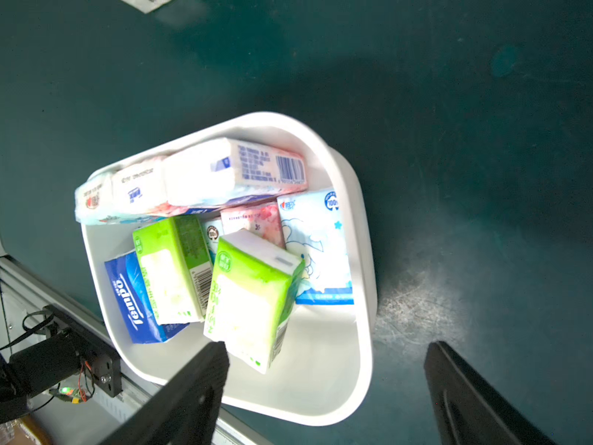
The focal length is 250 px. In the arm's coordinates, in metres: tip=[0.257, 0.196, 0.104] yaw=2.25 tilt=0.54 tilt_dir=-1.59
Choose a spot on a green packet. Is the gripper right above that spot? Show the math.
Green packet: pixel (257, 271)
Where the gripper would land: (353, 321)
Error right in the image ≈ -0.062 m
Error up in the image ≈ 0.014 m
Image right, in the arm's axes = (cos(yaw), sin(yaw)) = (cos(2.25), sin(2.25)) = (-0.628, 0.778)
Image up, in the arm's axes = (-sin(yaw), cos(yaw)) = (-0.778, -0.628)
Move = error right × image right + error up × image up = -0.062 × (-0.628, 0.778) + 0.014 × (-0.778, -0.628) = (0.028, -0.057) m
Goal = tip + move = (0.257, 0.196) + (0.028, -0.057) = (0.285, 0.139) m
Distance to move = √(0.028² + (-0.057)²) = 0.064 m
Lined up (within 0.02 m)? 0.064 ≥ 0.02, so no
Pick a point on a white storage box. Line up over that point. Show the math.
White storage box: pixel (311, 390)
Where the gripper would land: (353, 321)
Error right in the image ≈ -0.030 m
Error up in the image ≈ -0.057 m
Image right, in the arm's axes = (cos(yaw), sin(yaw)) = (cos(2.25), sin(2.25)) = (-0.628, 0.778)
Image up, in the arm's axes = (-sin(yaw), cos(yaw)) = (-0.778, -0.628)
Move = error right × image right + error up × image up = -0.030 × (-0.628, 0.778) + (-0.057) × (-0.778, -0.628) = (0.063, 0.012) m
Goal = tip + move = (0.257, 0.196) + (0.063, 0.012) = (0.320, 0.208) m
Distance to move = √(0.063² + 0.012²) = 0.064 m
Already lined up (within 0.02 m)? 0.064 ≥ 0.02, so no
